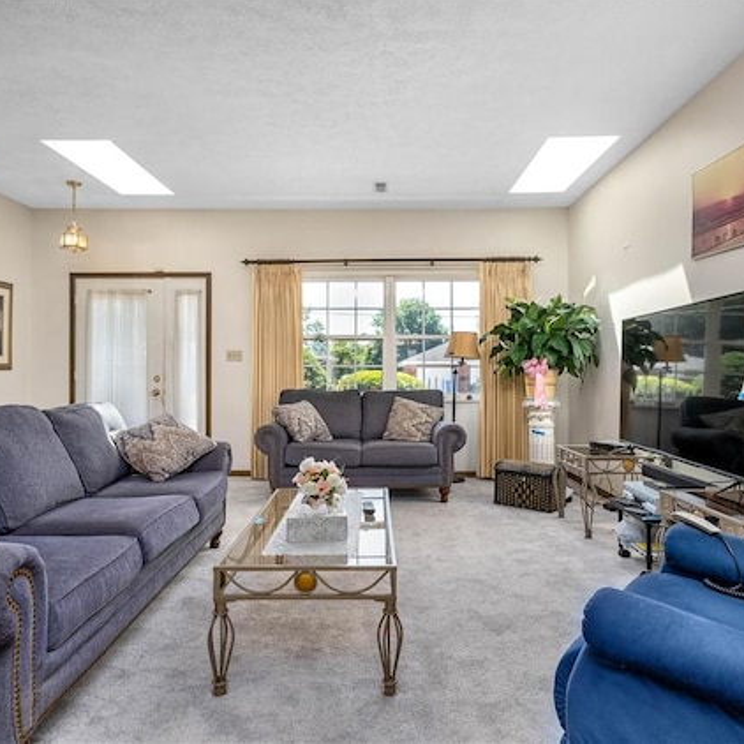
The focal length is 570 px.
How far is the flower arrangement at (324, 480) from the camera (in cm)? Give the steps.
Endpoints: (294, 483), (347, 483)
Actual size ≈ 24.9 cm
Apparent size = 347 − 294 = 53 px
Distance = focal length × actual size / apparent size = 570 × 24.9 / 53 = 267.8 cm
